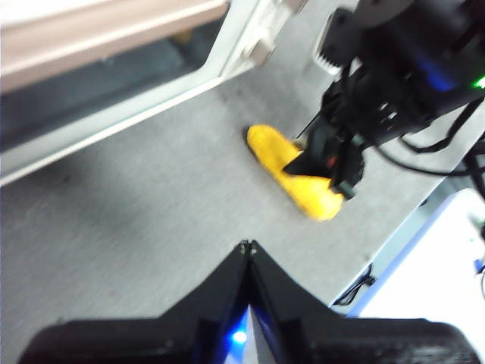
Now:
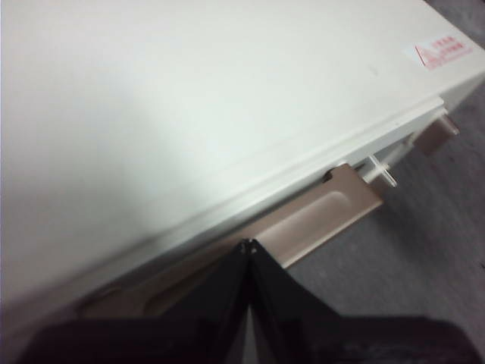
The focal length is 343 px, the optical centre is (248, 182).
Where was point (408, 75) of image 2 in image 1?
out of view
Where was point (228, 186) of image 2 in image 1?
out of view
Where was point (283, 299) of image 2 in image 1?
on the gripper
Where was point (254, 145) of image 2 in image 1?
out of view
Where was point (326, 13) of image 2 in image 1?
out of view
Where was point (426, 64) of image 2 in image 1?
out of view
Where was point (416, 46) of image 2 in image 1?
out of view
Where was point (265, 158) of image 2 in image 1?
out of view
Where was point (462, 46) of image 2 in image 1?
out of view
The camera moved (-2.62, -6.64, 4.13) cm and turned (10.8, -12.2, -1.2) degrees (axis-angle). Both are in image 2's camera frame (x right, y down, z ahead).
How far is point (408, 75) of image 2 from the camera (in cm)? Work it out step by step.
Match in image 1: out of view, so can't triangulate
Estimated depth ≈ 19.9 cm
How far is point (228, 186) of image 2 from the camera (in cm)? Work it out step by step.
Match in image 1: out of view, so can't triangulate
Estimated depth ≈ 14.1 cm
